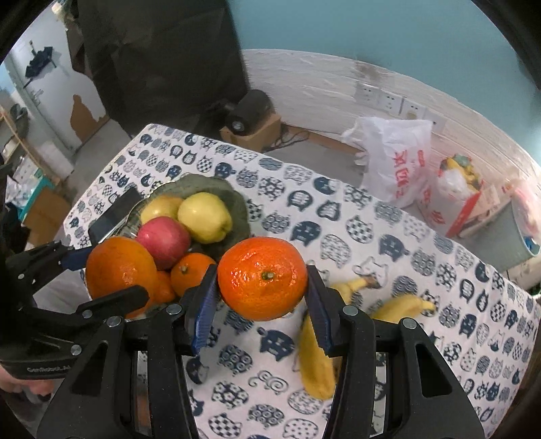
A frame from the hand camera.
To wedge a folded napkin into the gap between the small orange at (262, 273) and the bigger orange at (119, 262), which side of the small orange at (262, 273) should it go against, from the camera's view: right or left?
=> left
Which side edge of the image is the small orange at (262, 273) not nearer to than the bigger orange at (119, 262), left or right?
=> left
